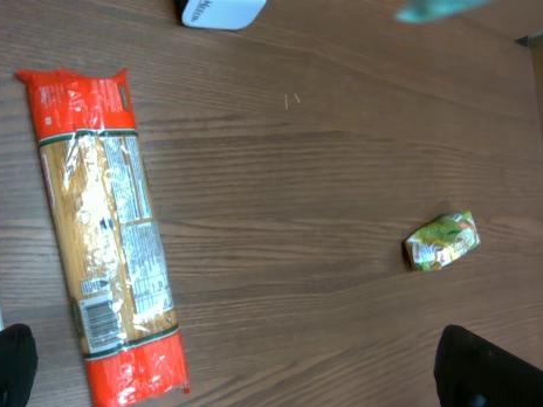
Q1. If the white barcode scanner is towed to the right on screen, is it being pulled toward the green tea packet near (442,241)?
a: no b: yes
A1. b

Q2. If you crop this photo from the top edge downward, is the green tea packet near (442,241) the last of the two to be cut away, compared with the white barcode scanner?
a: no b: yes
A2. b

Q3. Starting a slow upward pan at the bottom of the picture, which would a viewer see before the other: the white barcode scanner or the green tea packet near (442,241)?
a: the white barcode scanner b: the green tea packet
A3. b

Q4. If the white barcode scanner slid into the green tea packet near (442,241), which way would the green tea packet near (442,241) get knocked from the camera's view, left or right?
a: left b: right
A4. b

